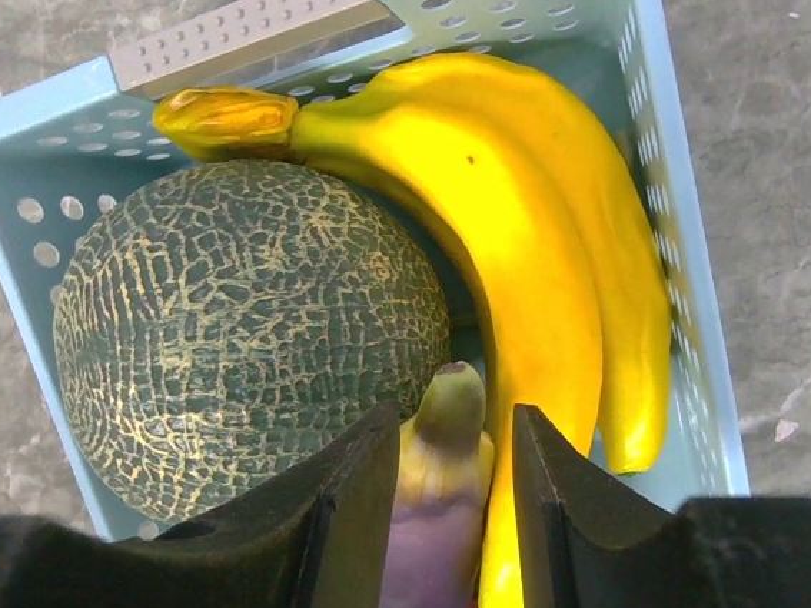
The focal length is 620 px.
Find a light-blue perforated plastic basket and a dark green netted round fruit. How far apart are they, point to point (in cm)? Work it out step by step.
Light-blue perforated plastic basket: at (6, 140), depth ≈ 18.5 cm
Dark green netted round fruit: at (249, 326), depth ≈ 14.8 cm
Offset in the image plane ≈ 10.4 cm
Depth offset = 18.5 − 14.8 = 3.7 cm
Distance = √(offset in the image plane² + depth offset²) = √(10.4² + 3.7²) = 11.0 cm
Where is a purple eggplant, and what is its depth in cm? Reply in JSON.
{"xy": [428, 571], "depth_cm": 16.7}
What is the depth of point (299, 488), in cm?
9.1
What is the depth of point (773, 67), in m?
0.209
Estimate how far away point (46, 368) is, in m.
0.200
